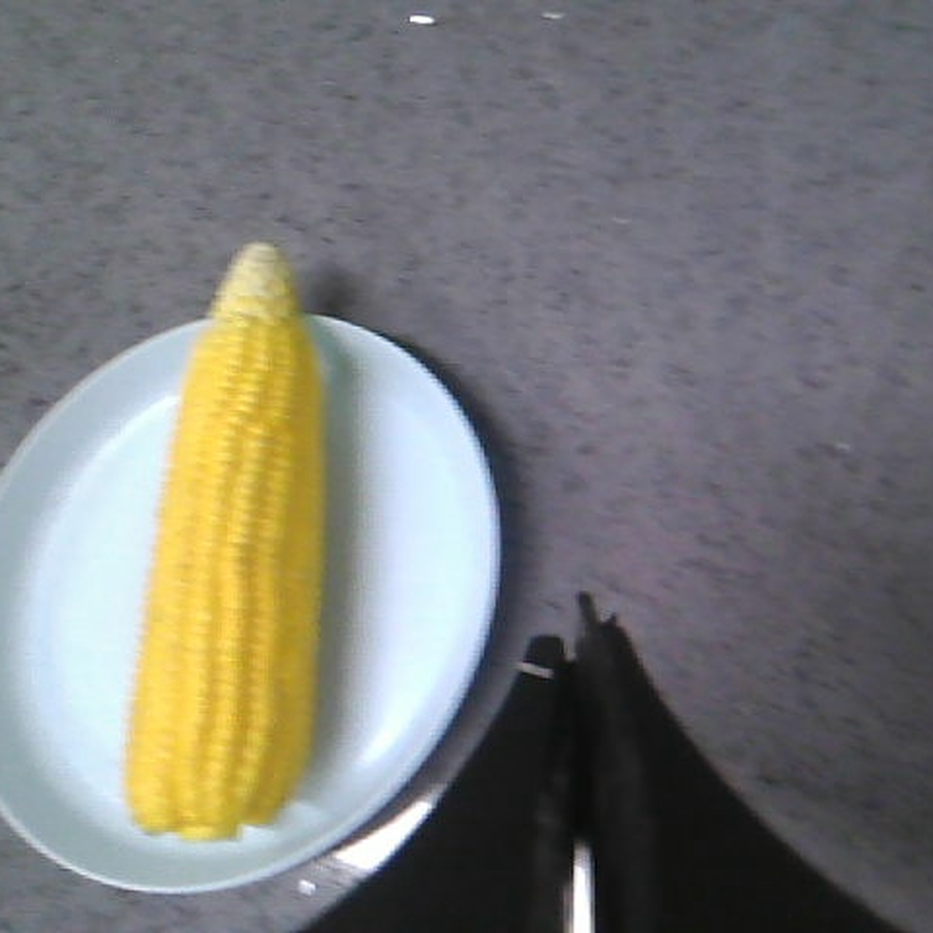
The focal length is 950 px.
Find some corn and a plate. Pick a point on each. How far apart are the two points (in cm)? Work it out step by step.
Corn: at (222, 724), depth ≈ 26.5 cm
Plate: at (57, 554), depth ≈ 33.3 cm
Offset in the image plane ≈ 9.0 cm
Depth offset = 33.3 - 26.5 = 6.8 cm
Distance = √(offset in the image plane² + depth offset²) = √(9.0² + 6.8²) = 11.3 cm
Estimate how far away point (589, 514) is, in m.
0.308
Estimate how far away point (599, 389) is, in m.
0.320
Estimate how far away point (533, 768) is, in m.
0.083
